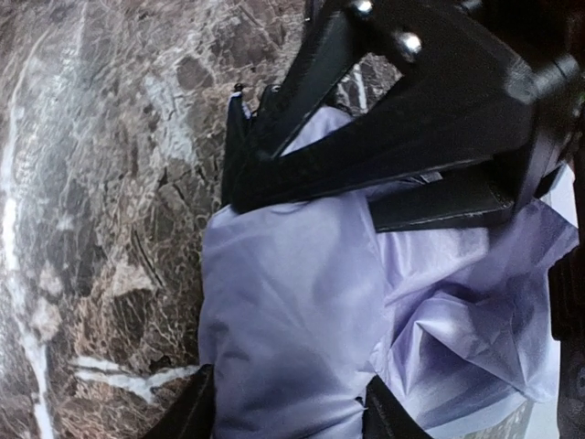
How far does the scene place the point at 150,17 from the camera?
0.108 metres

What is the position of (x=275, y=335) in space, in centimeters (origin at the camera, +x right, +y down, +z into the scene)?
(-0.2, 2.7, 7.2)

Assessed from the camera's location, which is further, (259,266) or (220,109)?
(220,109)

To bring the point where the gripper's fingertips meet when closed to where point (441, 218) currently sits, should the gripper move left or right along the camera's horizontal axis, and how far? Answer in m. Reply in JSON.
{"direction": "right", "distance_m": 0.054}

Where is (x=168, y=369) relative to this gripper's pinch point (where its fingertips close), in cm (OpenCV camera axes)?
(-4.3, 0.3, 0.8)

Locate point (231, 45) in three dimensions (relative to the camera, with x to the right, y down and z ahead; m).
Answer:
(-0.024, -0.080, 0.128)

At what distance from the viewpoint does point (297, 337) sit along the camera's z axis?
0.071 meters

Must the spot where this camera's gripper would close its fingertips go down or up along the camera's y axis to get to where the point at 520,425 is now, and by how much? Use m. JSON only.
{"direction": "down", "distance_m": 0.257}

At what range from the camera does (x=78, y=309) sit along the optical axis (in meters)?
0.088

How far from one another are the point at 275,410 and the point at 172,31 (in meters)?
0.144

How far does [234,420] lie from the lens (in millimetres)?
67

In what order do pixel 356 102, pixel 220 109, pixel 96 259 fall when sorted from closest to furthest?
pixel 96 259
pixel 220 109
pixel 356 102

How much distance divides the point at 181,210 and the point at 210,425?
0.074m

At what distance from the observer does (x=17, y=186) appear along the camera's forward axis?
80mm

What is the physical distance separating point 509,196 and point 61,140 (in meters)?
0.154

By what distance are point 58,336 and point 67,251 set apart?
3.0cm

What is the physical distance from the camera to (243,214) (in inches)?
3.11

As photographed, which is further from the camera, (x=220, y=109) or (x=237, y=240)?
(x=220, y=109)

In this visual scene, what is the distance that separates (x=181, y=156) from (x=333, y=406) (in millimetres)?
97

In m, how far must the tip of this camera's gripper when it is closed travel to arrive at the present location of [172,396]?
0.045

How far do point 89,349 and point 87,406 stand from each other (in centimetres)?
2.3

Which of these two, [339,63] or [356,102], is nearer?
[339,63]

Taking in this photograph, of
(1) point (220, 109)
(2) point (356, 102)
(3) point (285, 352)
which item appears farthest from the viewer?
(2) point (356, 102)

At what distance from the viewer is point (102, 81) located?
0.098 m

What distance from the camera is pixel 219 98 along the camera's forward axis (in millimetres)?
123

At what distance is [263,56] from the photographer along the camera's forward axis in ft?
0.446

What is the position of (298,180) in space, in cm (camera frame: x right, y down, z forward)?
(0.3, -0.9, 7.3)
